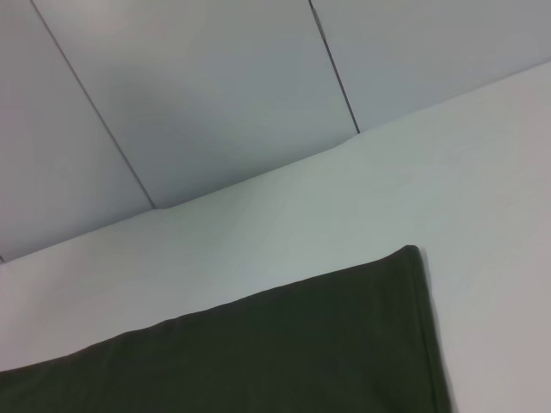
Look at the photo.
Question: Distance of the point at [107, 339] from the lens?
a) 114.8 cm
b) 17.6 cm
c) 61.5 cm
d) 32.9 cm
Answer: c

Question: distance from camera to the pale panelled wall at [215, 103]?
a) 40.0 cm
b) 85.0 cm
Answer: b

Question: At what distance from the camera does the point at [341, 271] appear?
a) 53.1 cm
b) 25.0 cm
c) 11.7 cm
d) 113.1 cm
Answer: a

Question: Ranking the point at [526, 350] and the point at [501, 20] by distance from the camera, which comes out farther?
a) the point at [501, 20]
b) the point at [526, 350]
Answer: a

